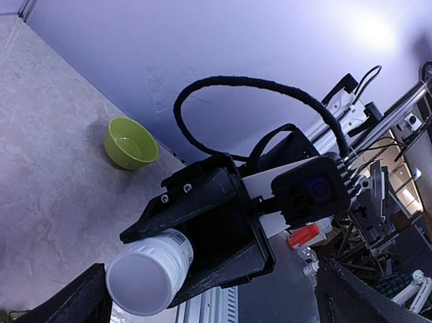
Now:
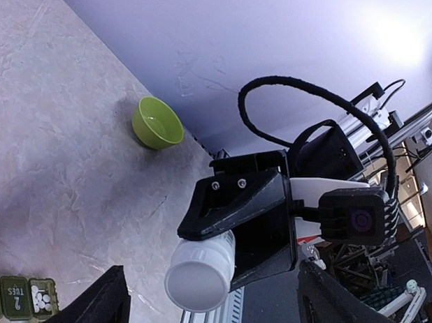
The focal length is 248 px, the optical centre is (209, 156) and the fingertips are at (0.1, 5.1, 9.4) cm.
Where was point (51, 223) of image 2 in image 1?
[28, 255]
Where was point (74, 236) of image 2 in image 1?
[52, 266]
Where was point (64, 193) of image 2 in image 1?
[39, 224]
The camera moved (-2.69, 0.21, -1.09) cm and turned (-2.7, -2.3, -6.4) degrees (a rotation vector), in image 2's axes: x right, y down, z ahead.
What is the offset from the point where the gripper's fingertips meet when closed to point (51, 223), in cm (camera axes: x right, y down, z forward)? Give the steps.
Match in image 1: (28, 255)
Lens distortion: too large to triangulate
Depth by eye: about 23.7 cm
Right of the camera: about -18.2 cm
Down from the camera: about 7.8 cm
Offset = (right, down, depth) - fingertips = (-18.2, 7.8, 23.7) - (0.1, 5.1, 9.4) = (-18.3, 2.7, 14.3) cm
Is that point where the fingertips would close? no
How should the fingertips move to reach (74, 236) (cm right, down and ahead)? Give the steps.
Match in image 1: (52, 266)
Lens distortion: too large to triangulate
Depth by eye: about 25.2 cm
Right of the camera: about -16.0 cm
Down from the camera: about 9.6 cm
Offset = (right, down, depth) - fingertips = (-16.0, 9.6, 25.2) - (0.1, 5.1, 9.4) = (-16.1, 4.5, 15.8) cm
Is that point where the fingertips would close? no
